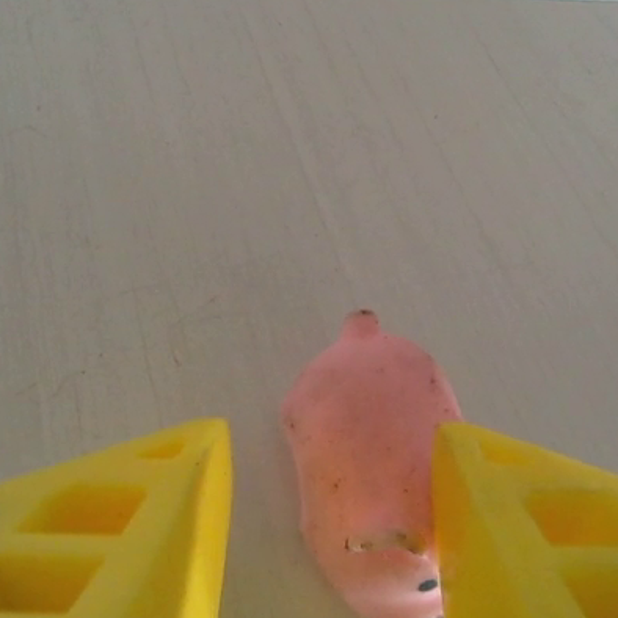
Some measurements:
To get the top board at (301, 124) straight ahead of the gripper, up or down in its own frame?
up
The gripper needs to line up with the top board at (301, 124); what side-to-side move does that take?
left by 10mm
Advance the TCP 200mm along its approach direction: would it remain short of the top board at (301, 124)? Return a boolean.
false
